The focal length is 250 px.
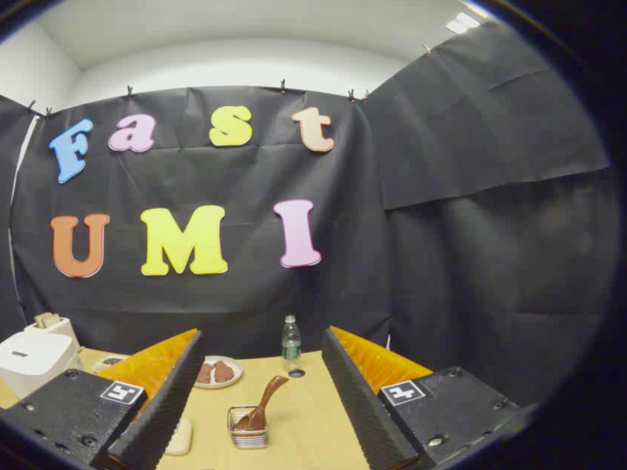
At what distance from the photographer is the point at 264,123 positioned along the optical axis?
99.3 cm

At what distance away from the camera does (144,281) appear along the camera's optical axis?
0.745 m

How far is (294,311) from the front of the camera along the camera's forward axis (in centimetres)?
94.5

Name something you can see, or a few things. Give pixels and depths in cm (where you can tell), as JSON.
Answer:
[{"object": "wooden spoon", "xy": [263, 403], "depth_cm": 36.0}, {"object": "chopstick holder", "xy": [248, 436]}]

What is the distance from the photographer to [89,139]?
637 millimetres

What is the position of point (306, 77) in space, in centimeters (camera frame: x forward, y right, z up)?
(111.1, 2.8, 103.3)

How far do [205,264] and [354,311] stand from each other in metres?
0.681

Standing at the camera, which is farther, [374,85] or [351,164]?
[374,85]

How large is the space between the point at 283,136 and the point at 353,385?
3.610ft

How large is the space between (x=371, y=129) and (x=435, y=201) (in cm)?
57.8

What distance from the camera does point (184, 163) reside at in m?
0.849

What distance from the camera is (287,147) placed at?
3.272 ft

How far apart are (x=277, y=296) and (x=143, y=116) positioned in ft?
3.608

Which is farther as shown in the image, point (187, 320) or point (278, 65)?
point (278, 65)

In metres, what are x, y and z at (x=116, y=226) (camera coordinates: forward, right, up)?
(0.713, -0.768, 0.042)

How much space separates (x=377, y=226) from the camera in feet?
3.549

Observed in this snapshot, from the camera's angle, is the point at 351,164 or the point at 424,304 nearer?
the point at 424,304

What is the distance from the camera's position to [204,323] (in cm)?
80.7
